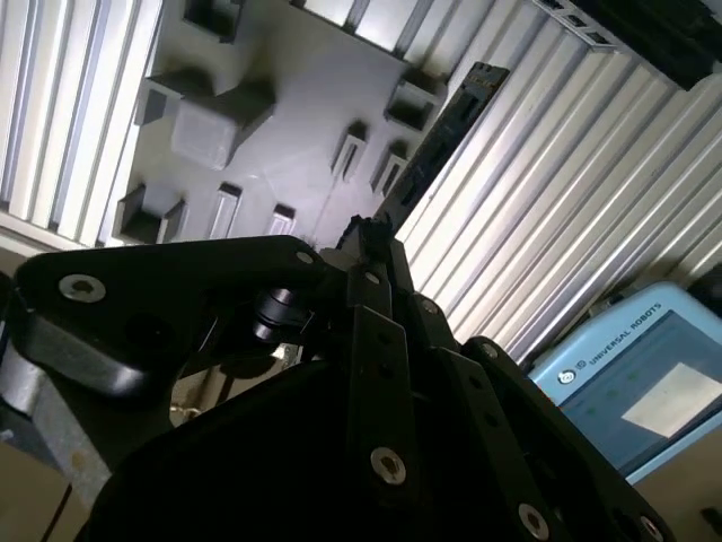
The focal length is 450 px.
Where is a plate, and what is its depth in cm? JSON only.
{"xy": [292, 102], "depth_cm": 33.3}
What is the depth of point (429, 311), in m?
0.124
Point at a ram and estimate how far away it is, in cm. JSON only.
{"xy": [445, 129], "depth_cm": 14.9}
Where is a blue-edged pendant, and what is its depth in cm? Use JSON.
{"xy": [632, 384], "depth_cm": 42.8}
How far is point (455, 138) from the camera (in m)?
0.143
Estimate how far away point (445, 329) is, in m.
0.118
